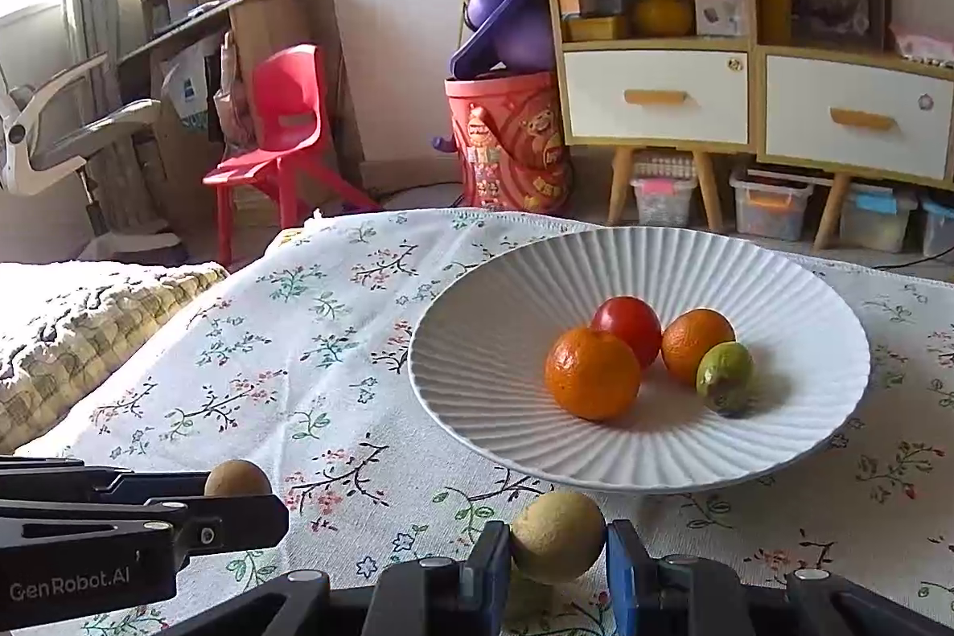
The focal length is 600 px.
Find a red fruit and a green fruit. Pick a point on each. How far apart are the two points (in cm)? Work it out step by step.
Red fruit: at (628, 326), depth ~ 27.2 cm
Green fruit: at (725, 377), depth ~ 23.3 cm
Gap in the image plane ~ 4.2 cm
Depth gap = 27.2 - 23.3 = 3.9 cm
Straight-line distance = sqrt(gap in the image plane**2 + depth gap**2) = sqrt(4.2**2 + 3.9**2) = 5.7 cm
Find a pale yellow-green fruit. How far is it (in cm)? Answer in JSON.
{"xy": [558, 535], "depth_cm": 13.2}
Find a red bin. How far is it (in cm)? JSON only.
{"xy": [510, 141], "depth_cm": 116.2}
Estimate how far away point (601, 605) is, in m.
0.19
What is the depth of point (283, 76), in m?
1.21
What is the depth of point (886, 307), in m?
0.34
